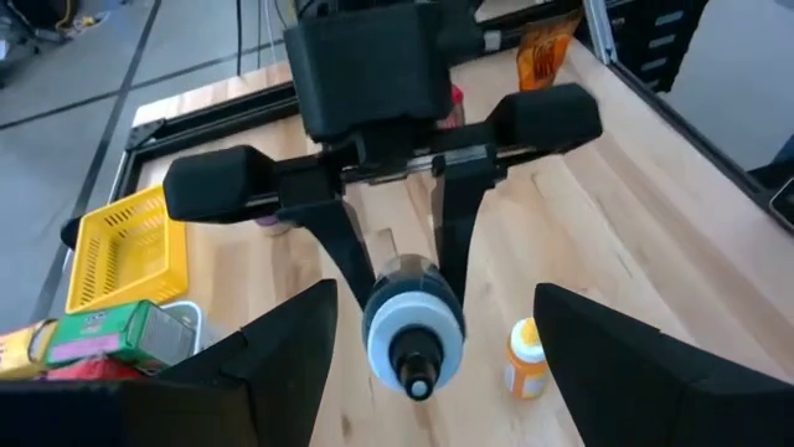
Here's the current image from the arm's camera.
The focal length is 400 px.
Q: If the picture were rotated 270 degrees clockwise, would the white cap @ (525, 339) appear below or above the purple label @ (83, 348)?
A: above
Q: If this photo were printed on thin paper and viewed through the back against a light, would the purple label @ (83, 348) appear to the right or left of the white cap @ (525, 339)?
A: right
